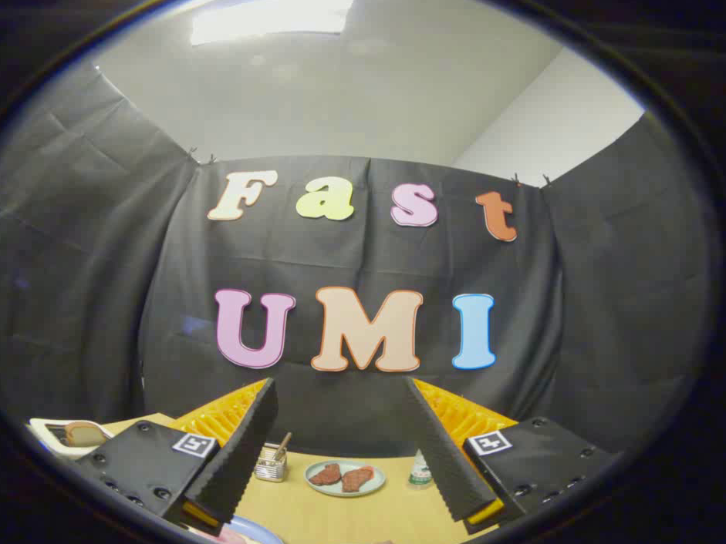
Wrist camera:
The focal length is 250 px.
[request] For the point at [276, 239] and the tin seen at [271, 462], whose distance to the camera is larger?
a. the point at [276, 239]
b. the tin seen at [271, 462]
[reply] a
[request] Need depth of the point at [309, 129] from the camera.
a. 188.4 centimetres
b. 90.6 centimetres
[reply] a
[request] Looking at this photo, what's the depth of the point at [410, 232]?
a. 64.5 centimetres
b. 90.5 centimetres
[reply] b
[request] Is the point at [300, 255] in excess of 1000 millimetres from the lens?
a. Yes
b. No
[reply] b
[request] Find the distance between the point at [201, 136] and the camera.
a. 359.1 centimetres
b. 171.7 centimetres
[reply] b
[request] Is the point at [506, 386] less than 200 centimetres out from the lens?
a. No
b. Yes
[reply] b
